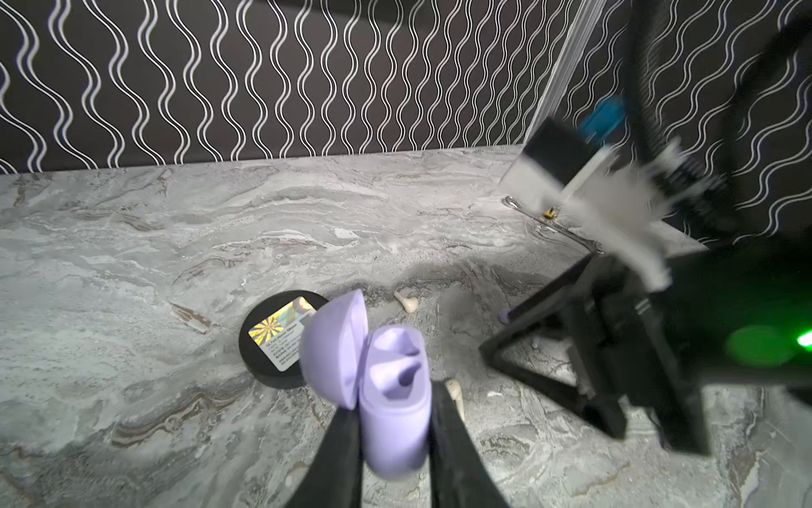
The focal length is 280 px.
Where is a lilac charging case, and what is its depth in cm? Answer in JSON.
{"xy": [359, 367], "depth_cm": 7.9}
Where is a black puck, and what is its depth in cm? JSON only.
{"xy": [275, 321], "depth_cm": 25.1}
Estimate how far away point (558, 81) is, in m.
0.780
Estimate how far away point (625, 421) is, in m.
0.136
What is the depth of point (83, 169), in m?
0.423
